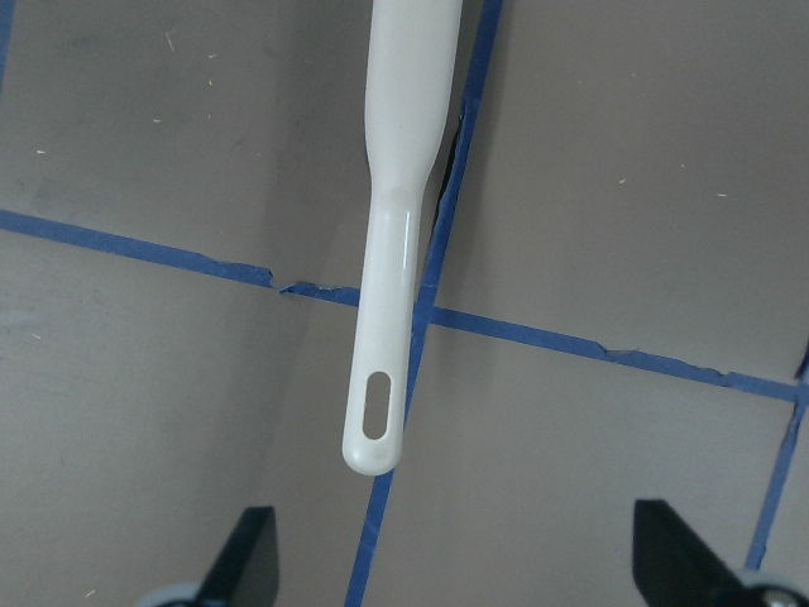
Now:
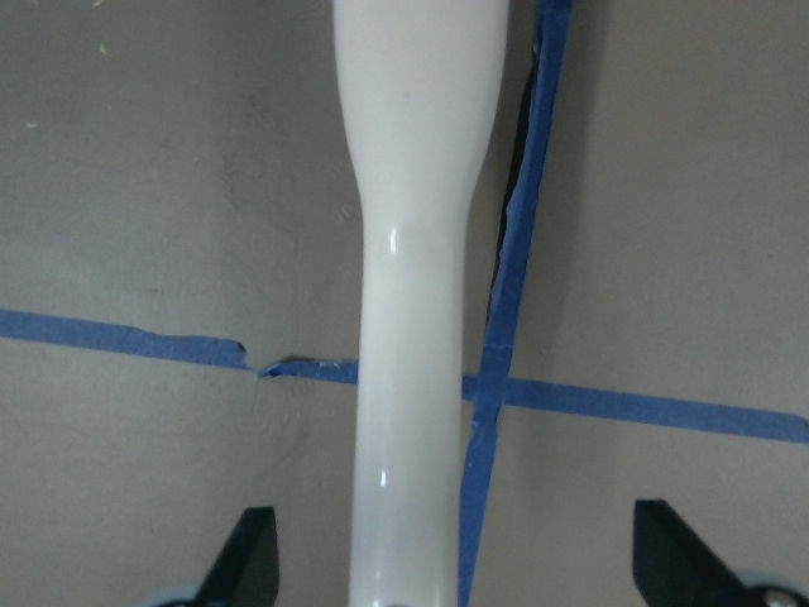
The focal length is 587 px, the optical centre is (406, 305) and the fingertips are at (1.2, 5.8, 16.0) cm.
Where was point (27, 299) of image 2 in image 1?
[131, 229]
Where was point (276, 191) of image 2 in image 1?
[305, 179]
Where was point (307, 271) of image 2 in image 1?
[318, 228]
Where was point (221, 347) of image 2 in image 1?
[257, 271]
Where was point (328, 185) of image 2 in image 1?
[336, 178]
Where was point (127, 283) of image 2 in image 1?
[201, 225]
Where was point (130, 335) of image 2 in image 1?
[198, 259]
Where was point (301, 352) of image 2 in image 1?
[308, 278]
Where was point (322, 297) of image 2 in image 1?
[326, 245]
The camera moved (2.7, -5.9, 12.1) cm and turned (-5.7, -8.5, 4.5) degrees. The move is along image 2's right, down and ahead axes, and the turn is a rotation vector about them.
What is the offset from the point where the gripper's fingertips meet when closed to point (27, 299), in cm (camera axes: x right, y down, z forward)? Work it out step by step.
In image 1: (131, 229)
Lens distortion: small
With the camera's turn undone = (131, 229) rotated by (5.7, 8.5, -4.5) degrees = (221, 192)
Parallax in x = 221 - 27 = 194 px
Pixels from centre = 221 - 406 = -185 px
Depth = (focal length * move right - pixels from centre * move ahead) / parallax = (587 * 2.7 - (-185) * 12.1) / 194 = (1584.9 - (-2238.5)) / 194 = 3823.4 / 194 = 19.7 cm
Right of the camera = (x - centre x) * depth / focal length = (27 - 406) * 19.7 / 587 = -12.7 cm
Down from the camera = (y - centre y) * depth / focal length = (299 - 305) * 19.7 / 587 = -0.2 cm
Offset = (right, down, depth) - fingertips = (-12.7, -0.2, 19.7) - (1.2, 5.8, 16.0) = (-13.9, -6.0, 3.7) cm
Between the fingers? no
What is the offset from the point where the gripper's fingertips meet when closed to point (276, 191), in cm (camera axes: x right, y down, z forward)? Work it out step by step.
In image 1: (305, 179)
Lens distortion: small
With the camera's turn undone = (305, 179) rotated by (5.7, 8.5, -4.5) degrees = (380, 124)
Parallax in x = 380 - 276 = 104 px
Pixels from centre = 380 - 406 = -26 px
Depth = (focal length * move right - pixels from centre * move ahead) / parallax = (587 * 2.7 - (-26) * 12.1) / 104 = (1584.9 - (-314.6)) / 104 = 1899.5 / 104 = 18.3 cm
Right of the camera = (x - centre x) * depth / focal length = (276 - 406) * 18.3 / 587 = -4.1 cm
Down from the camera = (y - centre y) * depth / focal length = (191 - 305) * 18.3 / 587 = -3.6 cm
Offset = (right, down, depth) - fingertips = (-4.1, -3.6, 18.3) - (1.2, 5.8, 16.0) = (-5.3, -9.4, 2.3) cm
Between the fingers? no
